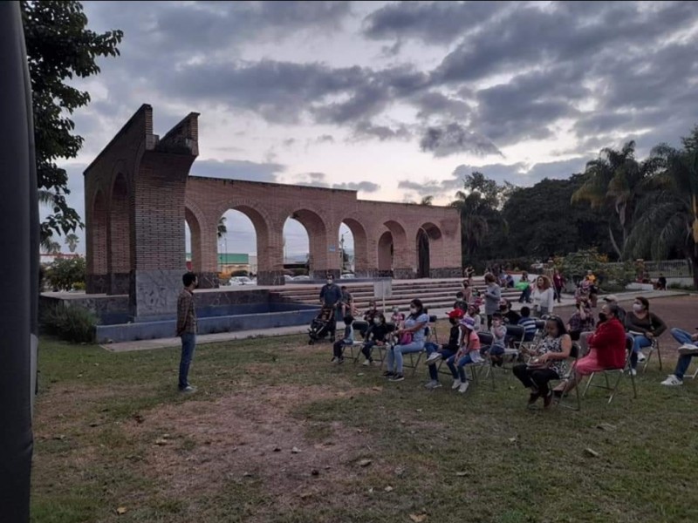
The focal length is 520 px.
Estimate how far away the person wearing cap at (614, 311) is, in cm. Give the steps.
Edges: (604, 297), (623, 324)
Actual size ≈ 41.9 cm
Apparent size = sqrt((623 - 604)^2 + (324 - 297)^2) = 33 px
Depth = focal length * actual size / apparent size = 520 * 41.9 / 33 = 660.2 cm
